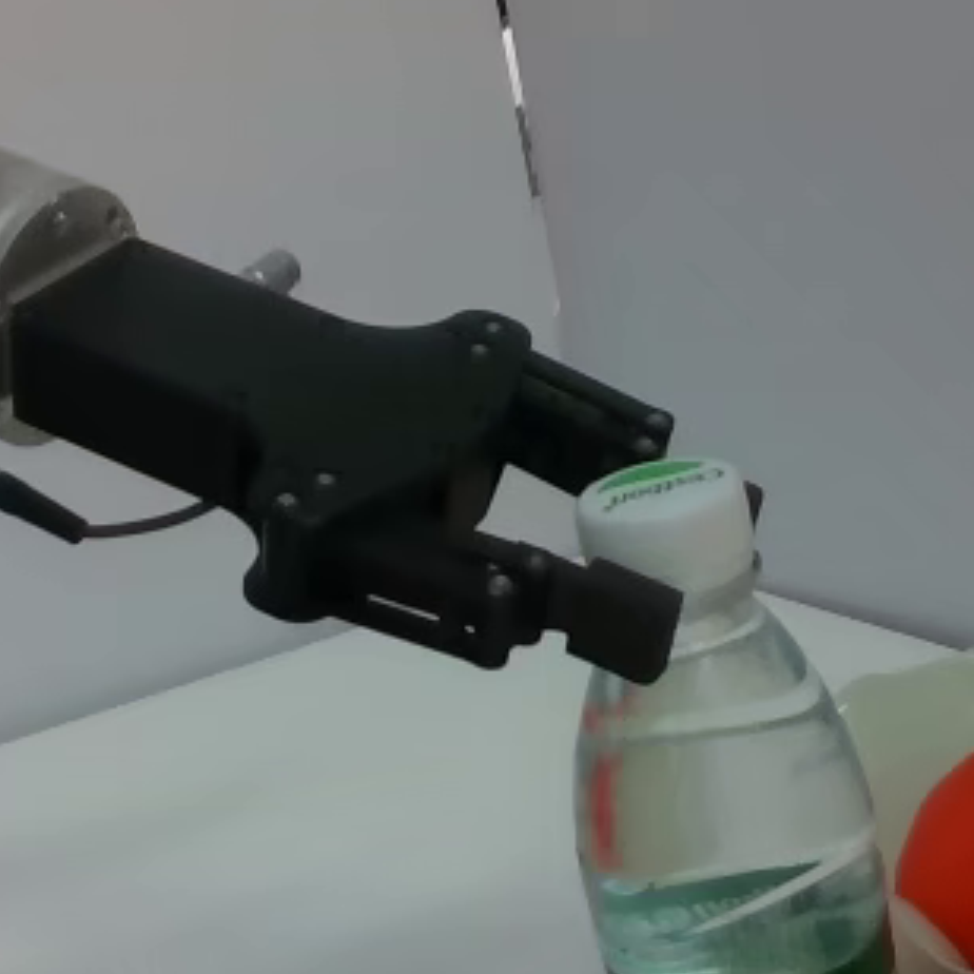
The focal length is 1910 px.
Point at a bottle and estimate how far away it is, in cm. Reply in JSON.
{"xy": [728, 845], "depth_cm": 37.6}
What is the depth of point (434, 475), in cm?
35.9
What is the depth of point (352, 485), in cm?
35.0
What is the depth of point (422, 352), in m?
0.381
